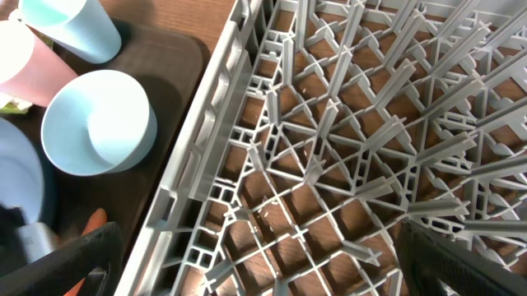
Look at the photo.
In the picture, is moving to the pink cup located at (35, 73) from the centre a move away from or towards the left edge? Towards
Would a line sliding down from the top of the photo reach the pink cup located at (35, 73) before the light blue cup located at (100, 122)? Yes
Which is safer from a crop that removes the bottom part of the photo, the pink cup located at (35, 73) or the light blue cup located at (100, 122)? The pink cup
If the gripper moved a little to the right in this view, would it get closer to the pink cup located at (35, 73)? No
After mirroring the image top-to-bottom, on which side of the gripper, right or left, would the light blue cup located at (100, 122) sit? Left
